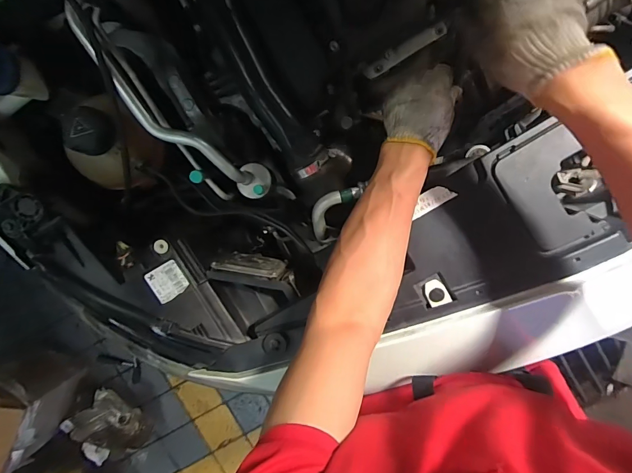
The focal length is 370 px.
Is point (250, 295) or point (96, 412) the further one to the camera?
point (96, 412)

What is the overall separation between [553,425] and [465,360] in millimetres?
198

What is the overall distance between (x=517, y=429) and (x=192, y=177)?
18.77 inches

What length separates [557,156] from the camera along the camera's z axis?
1.508 ft

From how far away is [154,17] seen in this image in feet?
1.933

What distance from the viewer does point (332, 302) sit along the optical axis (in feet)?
1.305

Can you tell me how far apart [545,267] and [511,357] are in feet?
0.506

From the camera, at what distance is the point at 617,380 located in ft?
4.486

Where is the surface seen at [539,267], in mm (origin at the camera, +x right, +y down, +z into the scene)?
(292, 40, 474)

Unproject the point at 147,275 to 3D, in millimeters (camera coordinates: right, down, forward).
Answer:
(-223, 51, 509)

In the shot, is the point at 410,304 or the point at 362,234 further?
the point at 410,304

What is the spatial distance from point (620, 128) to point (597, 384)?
60.68 inches

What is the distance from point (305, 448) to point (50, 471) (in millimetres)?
1303

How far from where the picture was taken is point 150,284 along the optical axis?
0.508m

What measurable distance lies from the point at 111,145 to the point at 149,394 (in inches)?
44.95

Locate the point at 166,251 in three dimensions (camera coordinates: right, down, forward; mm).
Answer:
(-208, 20, 537)

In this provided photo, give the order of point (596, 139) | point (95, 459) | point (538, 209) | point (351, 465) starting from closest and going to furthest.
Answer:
point (351, 465), point (596, 139), point (538, 209), point (95, 459)

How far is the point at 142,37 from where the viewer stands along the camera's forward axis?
582 mm

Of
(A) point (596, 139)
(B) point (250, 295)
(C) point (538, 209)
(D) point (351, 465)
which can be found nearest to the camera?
(D) point (351, 465)

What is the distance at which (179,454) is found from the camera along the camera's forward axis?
133.3 centimetres

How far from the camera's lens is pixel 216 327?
0.528m

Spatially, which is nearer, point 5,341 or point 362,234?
point 362,234

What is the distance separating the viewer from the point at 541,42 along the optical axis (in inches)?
12.38
